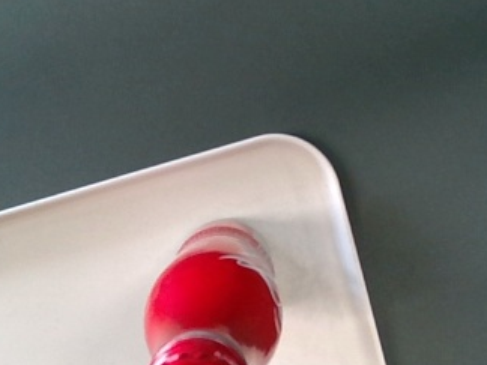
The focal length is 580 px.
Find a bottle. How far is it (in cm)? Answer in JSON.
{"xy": [214, 314], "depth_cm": 16.8}
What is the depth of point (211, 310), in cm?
16.9
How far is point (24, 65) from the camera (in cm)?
31.9
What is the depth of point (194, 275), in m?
0.181
